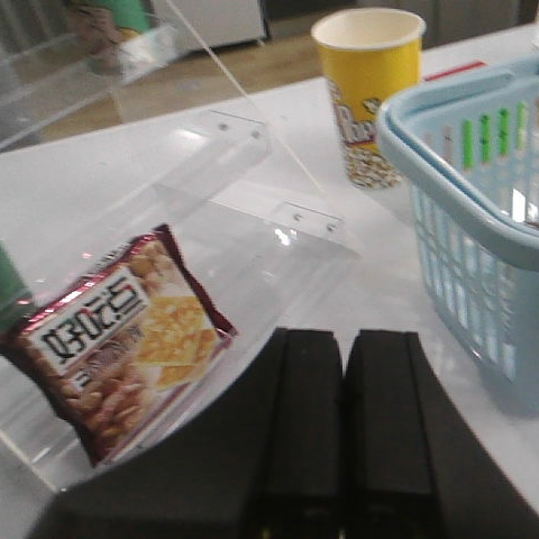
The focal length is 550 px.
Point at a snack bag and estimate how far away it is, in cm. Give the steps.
Position in the image: (117, 348)
Opposite edges: (76, 281), (175, 400)
Apparent size = √((175 - 76)² + (400 - 281)²) = 155 px
Physical size ≈ 12.0 cm
Distance = focal length × physical size / apparent size = 550 × 12.0 / 155 = 42.6 cm
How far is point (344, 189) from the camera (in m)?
0.686
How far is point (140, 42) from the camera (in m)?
0.497
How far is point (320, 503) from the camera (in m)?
0.072
